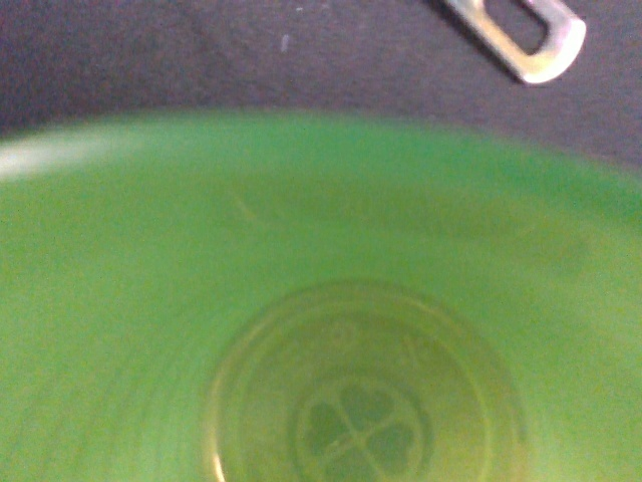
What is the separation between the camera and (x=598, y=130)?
0.633ft

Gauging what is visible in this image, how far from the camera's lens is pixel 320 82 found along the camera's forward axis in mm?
194

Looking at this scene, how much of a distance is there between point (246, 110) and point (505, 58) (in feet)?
0.272

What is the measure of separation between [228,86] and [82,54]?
0.047m

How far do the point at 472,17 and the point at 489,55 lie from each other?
1.3 cm

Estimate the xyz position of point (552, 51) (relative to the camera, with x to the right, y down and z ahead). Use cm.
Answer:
(7.2, -5.9, 19.2)

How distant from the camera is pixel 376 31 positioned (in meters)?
0.194

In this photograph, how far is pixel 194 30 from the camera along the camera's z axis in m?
0.195

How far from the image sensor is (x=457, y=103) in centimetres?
19.4

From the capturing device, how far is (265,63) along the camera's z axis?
0.194 meters

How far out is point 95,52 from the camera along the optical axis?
195mm

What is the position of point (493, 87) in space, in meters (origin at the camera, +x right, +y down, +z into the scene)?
(0.054, -0.049, 0.193)

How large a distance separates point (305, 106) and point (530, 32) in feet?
0.242

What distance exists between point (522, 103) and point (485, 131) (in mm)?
14

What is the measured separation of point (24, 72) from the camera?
19.6 cm

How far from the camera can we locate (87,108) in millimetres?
196

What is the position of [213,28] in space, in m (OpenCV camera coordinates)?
(-0.035, -0.068, 0.194)

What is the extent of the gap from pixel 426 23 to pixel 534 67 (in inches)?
1.43
